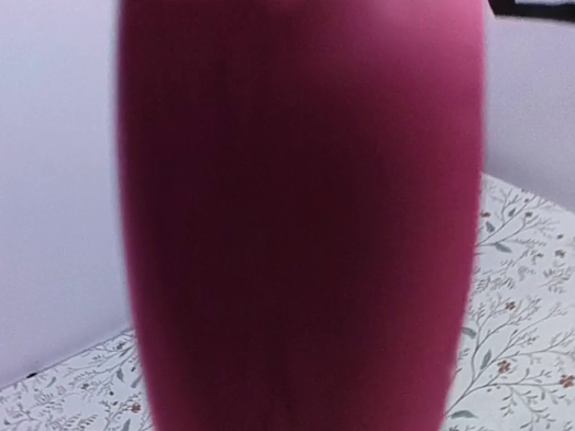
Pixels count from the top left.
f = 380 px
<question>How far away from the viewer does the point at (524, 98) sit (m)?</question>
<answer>Depth: 0.540 m.</answer>
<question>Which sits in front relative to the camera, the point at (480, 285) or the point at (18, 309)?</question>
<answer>The point at (480, 285) sits closer.</answer>
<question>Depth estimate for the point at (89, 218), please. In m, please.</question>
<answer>It's 0.522 m away.</answer>
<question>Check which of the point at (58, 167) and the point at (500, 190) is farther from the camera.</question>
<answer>The point at (500, 190) is deeper.</answer>
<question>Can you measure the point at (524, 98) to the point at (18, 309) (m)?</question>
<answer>I get 0.949 m.</answer>
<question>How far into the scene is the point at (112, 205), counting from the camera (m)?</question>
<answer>It's roughly 0.530 m from the lens.</answer>
